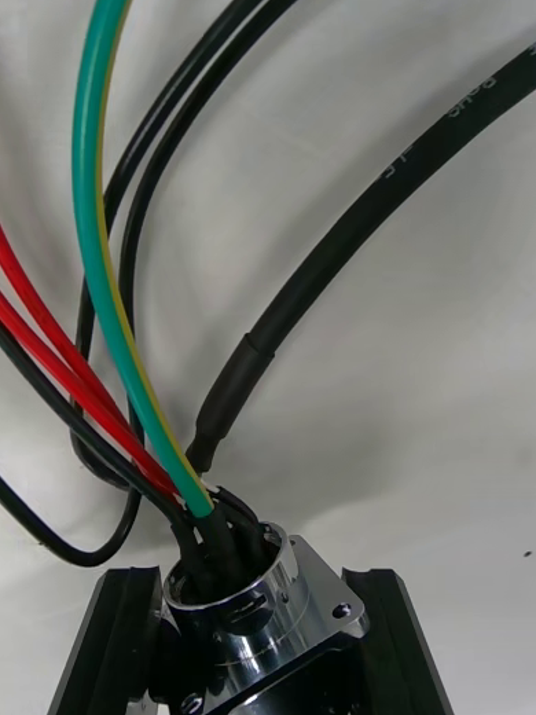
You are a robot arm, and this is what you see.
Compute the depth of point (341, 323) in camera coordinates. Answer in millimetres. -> 94 mm
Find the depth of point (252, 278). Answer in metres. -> 0.091 m
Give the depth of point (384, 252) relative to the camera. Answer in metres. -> 0.090 m
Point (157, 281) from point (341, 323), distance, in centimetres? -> 3.2 cm
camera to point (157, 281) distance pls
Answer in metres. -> 0.090 m
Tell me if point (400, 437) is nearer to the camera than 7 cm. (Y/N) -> N
